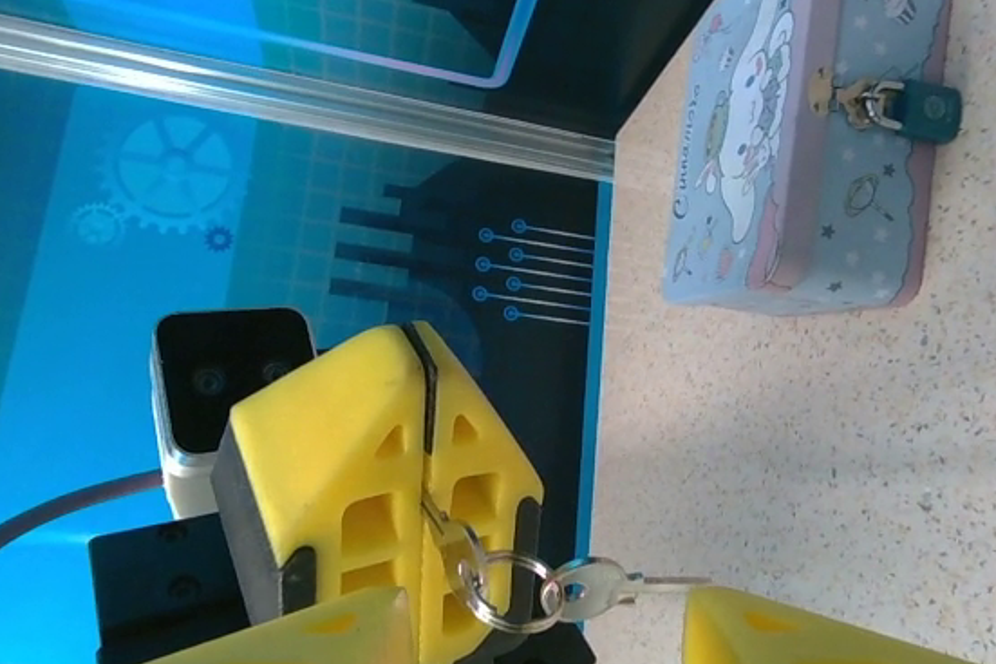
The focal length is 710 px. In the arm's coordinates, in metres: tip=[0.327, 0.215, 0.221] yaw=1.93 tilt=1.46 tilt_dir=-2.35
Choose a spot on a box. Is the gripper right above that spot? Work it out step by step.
Box: pixel (778, 152)
Where the gripper would land: right of the image
Error right in the image ≈ -0.067 m
Error up in the image ≈ 0.237 m
Image right, in the arm's axes = (cos(yaw), sin(yaw)) = (cos(1.93), sin(1.93)) = (-0.352, 0.936)
Image up, in the arm's axes = (-sin(yaw), cos(yaw)) = (-0.936, -0.352)
Move = error right × image right + error up × image up = -0.067 × (-0.352, 0.936) + 0.237 × (-0.936, -0.352) = (-0.198, -0.146) m
Target = tip + move = (0.327, 0.215) + (-0.198, -0.146) = (0.129, 0.069) m
Length of the move = √((-0.198)² + (-0.146)²) = 0.246 m
Lined up (within 0.02 m)? 0.246 ≥ 0.02, so no
